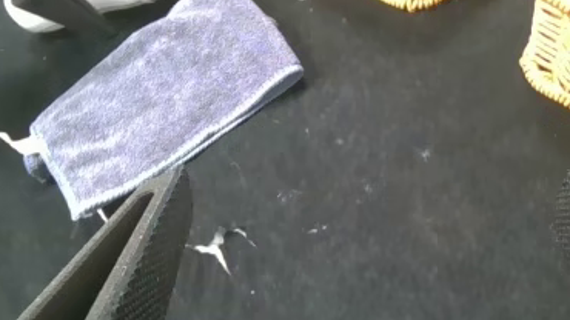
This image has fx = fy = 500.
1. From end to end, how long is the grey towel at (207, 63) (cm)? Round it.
about 17 cm
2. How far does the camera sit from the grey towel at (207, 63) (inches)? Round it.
about 13 in
